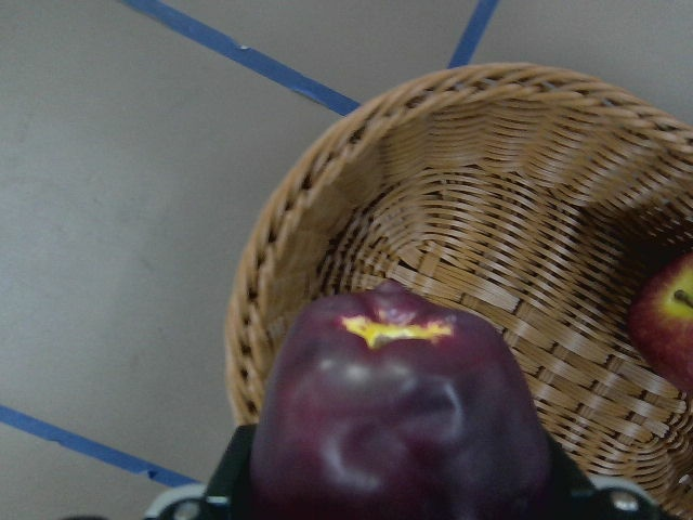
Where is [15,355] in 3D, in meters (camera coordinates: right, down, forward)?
(-0.186, 0.054, 0.280)

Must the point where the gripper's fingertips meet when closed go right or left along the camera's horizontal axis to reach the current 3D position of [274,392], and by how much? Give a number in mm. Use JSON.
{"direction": "left", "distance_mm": 35}

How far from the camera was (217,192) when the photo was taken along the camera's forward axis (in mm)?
274

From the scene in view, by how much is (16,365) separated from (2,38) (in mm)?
175

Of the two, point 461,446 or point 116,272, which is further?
point 116,272

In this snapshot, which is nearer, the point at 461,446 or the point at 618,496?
the point at 618,496

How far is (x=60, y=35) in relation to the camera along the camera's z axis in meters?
0.26

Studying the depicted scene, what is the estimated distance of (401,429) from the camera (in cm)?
14.2

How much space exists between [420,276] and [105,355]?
18.2 centimetres

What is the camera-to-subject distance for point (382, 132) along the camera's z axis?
0.680ft

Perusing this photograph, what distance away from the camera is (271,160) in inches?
10.76

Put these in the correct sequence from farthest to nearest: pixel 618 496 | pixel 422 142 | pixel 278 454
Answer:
pixel 422 142
pixel 278 454
pixel 618 496

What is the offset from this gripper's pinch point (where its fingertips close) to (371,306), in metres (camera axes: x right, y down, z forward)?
(-0.003, -0.041, 0.025)

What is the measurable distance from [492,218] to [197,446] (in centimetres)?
21.4

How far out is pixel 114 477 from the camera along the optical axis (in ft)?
0.97

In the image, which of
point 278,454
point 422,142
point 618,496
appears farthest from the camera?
point 422,142

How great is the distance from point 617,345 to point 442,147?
15.7 cm

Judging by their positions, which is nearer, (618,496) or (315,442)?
(618,496)

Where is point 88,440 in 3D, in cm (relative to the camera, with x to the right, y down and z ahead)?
(-15.1, 10.4, 29.1)

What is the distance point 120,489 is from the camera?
0.973 ft

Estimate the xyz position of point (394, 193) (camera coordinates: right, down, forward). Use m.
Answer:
(0.024, -0.035, 0.268)

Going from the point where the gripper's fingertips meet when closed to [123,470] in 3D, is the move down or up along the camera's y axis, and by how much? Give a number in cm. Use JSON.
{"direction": "down", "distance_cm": 6.6}

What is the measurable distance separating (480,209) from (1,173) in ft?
0.84

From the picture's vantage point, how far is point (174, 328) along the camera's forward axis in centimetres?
28.4

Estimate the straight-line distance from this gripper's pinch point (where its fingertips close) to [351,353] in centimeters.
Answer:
3.0

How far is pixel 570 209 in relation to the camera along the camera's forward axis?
0.28 m

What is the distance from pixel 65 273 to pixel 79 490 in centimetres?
13.0
